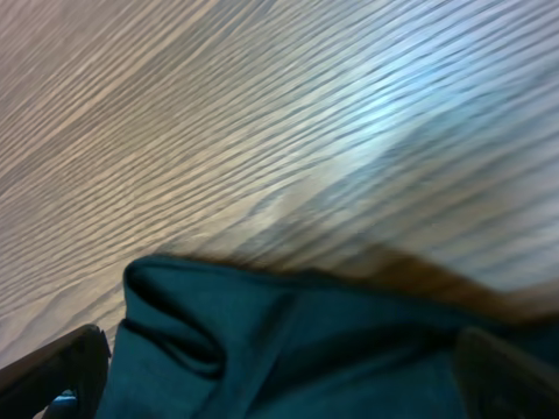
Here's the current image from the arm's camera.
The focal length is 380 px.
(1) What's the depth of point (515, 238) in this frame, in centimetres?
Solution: ~15.5 cm
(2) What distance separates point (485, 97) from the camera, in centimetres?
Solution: ~15.3 cm
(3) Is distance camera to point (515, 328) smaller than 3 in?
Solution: no
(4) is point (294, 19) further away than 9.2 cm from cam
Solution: yes
